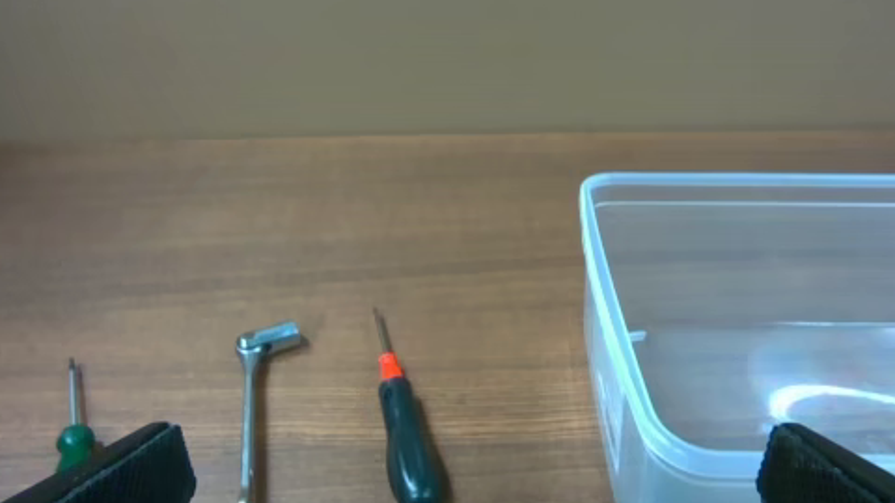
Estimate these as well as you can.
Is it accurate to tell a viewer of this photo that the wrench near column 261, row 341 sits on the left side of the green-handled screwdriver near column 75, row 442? No
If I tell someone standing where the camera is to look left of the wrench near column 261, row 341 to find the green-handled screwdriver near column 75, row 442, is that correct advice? Yes
